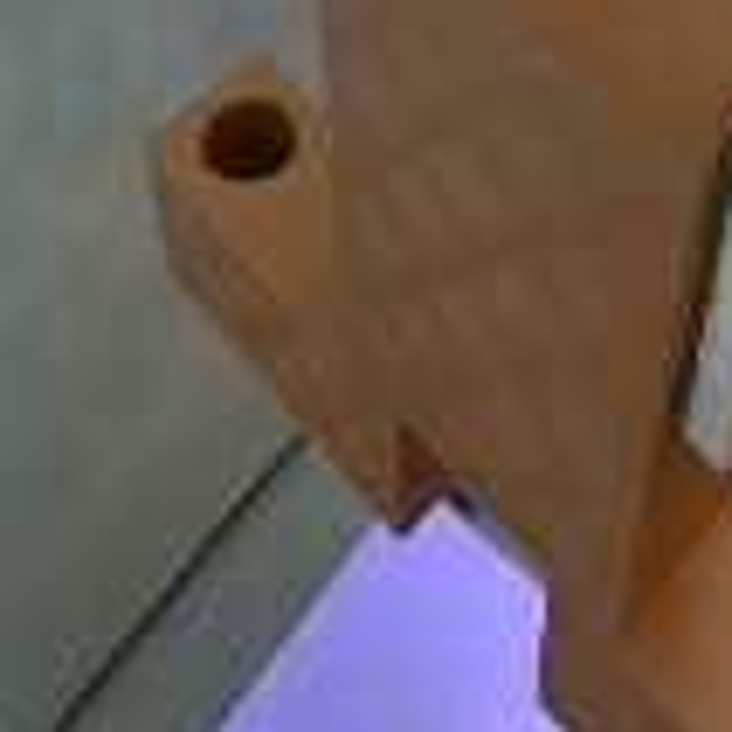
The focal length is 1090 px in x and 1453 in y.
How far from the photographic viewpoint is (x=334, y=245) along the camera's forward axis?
21.1 cm

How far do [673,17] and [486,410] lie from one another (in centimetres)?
5.7

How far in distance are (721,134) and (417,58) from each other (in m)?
0.043

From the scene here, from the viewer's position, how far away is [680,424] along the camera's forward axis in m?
0.137

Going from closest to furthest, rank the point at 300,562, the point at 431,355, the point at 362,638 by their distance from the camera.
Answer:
the point at 431,355 < the point at 362,638 < the point at 300,562

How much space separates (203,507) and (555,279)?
368mm

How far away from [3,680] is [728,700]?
349 millimetres

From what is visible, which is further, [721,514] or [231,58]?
[231,58]

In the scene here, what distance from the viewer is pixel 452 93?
13.6 cm

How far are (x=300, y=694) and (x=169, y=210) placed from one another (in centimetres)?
19.9

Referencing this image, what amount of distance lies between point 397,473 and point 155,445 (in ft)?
0.964

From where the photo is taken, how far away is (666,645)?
0.164 metres

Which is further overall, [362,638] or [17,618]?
[17,618]

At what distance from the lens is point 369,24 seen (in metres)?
0.144

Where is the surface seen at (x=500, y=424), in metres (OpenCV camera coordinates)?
(0.020, 0.007, 0.161)

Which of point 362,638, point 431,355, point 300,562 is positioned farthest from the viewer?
point 300,562

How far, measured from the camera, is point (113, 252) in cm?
47.0

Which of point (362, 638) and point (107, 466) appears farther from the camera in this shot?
point (107, 466)

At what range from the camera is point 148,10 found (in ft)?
1.583

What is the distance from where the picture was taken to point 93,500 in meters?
0.461

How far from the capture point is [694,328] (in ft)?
0.407

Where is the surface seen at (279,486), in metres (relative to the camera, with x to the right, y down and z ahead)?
(-0.039, 0.042, 0.506)

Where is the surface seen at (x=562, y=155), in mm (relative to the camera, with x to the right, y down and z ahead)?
(23, -18, 123)
